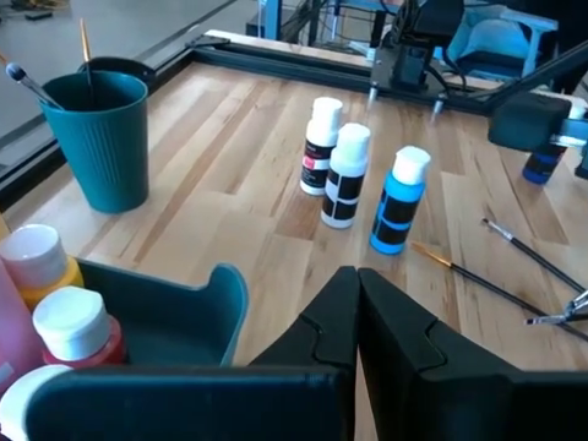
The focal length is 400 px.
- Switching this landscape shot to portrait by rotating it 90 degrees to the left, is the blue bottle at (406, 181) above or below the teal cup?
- Above.
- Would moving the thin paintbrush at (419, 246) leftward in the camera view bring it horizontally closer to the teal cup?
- Yes.
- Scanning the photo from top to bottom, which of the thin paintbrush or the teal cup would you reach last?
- The thin paintbrush.
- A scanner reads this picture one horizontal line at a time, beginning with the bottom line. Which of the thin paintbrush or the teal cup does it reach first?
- The thin paintbrush.
